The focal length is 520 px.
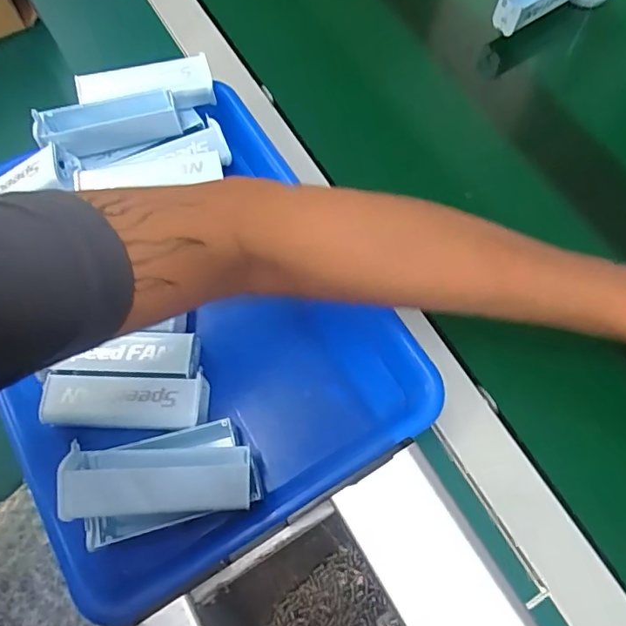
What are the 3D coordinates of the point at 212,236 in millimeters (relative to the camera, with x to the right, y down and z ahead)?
(-49, -37, 252)

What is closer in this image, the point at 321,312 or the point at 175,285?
the point at 175,285

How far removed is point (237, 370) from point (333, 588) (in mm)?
171

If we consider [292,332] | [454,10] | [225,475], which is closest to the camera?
[225,475]

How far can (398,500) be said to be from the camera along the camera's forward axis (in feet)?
0.656

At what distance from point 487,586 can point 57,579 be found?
0.262 meters

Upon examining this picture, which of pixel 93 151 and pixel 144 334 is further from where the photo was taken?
pixel 93 151

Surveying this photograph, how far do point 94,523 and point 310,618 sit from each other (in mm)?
132

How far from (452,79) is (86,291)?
1.379 m

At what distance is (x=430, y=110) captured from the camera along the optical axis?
160.2cm

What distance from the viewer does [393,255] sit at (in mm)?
285

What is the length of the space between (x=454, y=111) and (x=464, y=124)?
88 millimetres

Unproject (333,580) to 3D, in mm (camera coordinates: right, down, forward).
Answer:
(11, 135, 264)

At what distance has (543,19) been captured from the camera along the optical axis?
495 mm

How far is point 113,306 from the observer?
0.223 m

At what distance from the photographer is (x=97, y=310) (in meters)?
0.220

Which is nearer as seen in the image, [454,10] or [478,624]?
[478,624]

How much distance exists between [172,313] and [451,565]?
16.9 centimetres

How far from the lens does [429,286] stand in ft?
0.962

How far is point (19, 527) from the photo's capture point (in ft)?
1.075

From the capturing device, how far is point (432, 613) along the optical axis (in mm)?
185

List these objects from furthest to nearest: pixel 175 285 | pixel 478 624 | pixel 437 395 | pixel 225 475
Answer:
pixel 437 395
pixel 225 475
pixel 175 285
pixel 478 624

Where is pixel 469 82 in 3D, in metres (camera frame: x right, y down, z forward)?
(0.420, -0.618, 1.370)
